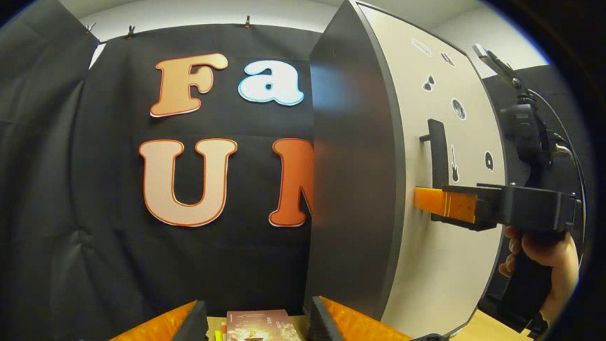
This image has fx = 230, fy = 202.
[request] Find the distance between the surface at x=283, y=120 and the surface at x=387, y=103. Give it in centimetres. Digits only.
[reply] 46.0
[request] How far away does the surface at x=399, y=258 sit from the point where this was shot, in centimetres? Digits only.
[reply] 25.8
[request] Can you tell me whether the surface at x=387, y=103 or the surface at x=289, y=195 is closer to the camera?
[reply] surface at x=387, y=103
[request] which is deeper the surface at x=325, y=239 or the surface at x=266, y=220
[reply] surface at x=266, y=220
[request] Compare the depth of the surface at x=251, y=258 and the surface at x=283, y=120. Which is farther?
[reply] surface at x=283, y=120
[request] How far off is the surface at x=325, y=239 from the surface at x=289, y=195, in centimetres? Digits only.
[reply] 22.6
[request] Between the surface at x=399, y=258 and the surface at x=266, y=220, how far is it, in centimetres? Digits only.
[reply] 45.4
